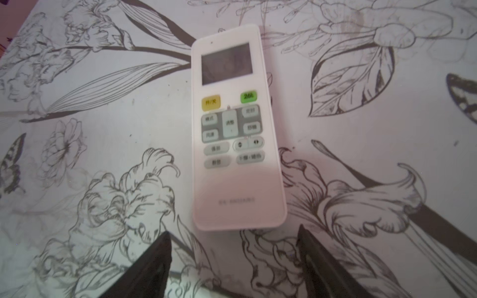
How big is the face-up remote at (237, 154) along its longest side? 13.2 cm.
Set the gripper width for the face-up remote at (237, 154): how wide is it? 5.5 cm.
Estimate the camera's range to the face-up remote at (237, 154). 10.3 cm.
